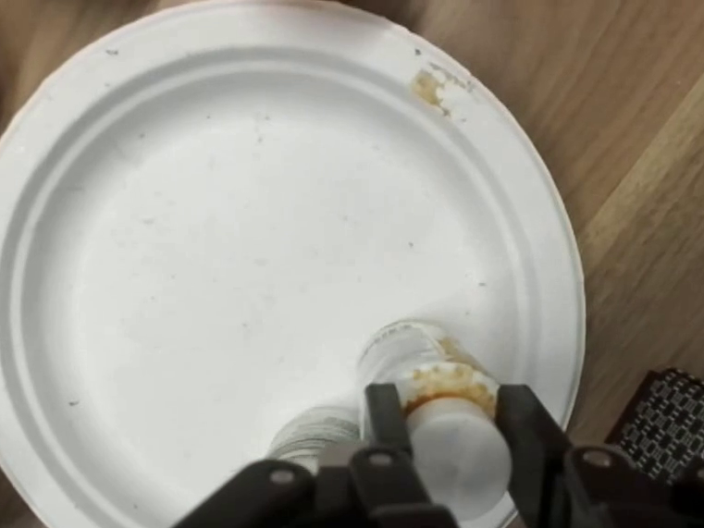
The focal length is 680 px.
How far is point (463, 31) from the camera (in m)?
0.229
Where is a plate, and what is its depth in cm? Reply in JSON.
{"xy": [265, 188], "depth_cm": 24.2}
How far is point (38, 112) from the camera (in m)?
0.224
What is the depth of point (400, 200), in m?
0.231
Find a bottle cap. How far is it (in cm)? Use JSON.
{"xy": [458, 442], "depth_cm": 16.2}
